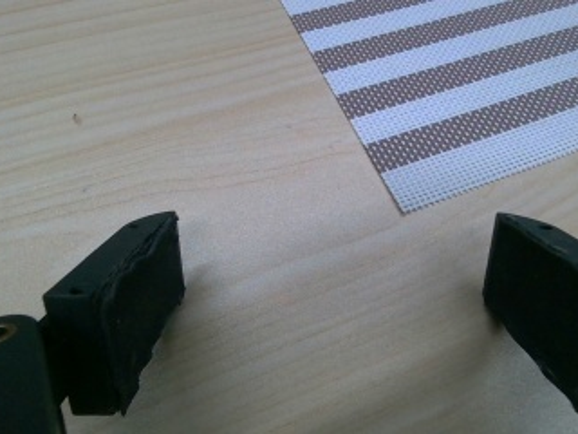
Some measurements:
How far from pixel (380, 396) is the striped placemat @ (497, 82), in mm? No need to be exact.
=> Around 114 mm.
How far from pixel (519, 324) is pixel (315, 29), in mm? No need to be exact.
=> Around 125 mm.
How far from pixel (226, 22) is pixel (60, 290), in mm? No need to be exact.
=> Around 130 mm.
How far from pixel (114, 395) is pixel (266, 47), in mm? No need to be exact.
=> Around 127 mm.
